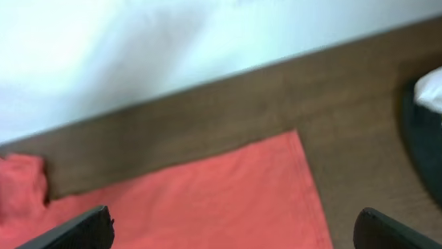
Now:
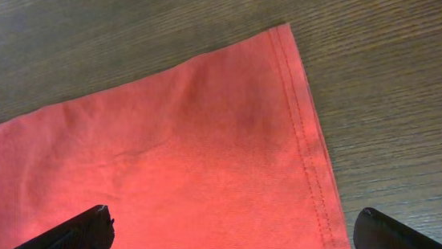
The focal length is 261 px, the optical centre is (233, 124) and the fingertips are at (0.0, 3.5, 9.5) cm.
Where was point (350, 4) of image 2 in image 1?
[325, 122]
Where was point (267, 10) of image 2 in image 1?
[285, 122]
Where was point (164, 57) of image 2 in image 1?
[231, 143]
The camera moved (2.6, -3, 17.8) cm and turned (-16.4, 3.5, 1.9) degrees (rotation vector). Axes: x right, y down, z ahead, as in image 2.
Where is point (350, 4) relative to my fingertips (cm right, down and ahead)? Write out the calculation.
In image 1: (325, 122)
Lens distortion: small
Without the rotation = (325, 122) rotated by (16.4, -3.5, -1.9) degrees = (310, 43)
Parallax in x = 310 - 350 = -40 px
Pixels from centre = 310 - 233 = 77 px
Depth = (focal length × move right - pixels from centre × move ahead) / parallax = (261 × 2.6 - 77 × 17.8) / (-40) = (678.6 - 1370.6) / (-40) = -692 / (-40) = 17.3 cm
Right of the camera = (x - centre x) × depth / focal length = (350 - 233) × 17.3 / 261 = 7.8 cm
Down from the camera = (y - centre y) × depth / focal length = (4 - 124) × 17.3 / 261 = -8.0 cm
Offset = (right, down, depth) - fingertips = (7.8, -8.0, 17.3) - (0.0, 3.5, 9.5) = (7.8, -11.5, 7.8) cm
Between the fingers? no
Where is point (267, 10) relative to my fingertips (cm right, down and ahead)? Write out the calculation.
In image 1: (285, 122)
Lens distortion: small
Without the rotation = (285, 122) rotated by (16.4, -3.5, -1.9) degrees = (269, 44)
Parallax in y = 44 - 10 = 34 px
Pixels from centre = 44 - 124 = -80 px
Depth = (focal length × move down - pixels from centre × move ahead) / parallax = (261 × (-3) - (-80) × 17.8) / 34 = (-783 - (-1424)) / 34 = 641 / 34 = 18.9 cm
Right of the camera = (x - centre x) × depth / focal length = (267 - 233) × 18.9 / 261 = 2.5 cm
Down from the camera = (y - centre y) × depth / focal length = (10 - 124) × 18.9 / 261 = -8.3 cm
Offset = (right, down, depth) - fingertips = (2.5, -8.3, 18.9) - (0.0, 3.5, 9.5) = (2.5, -11.8, 9.4) cm
Between the fingers? no
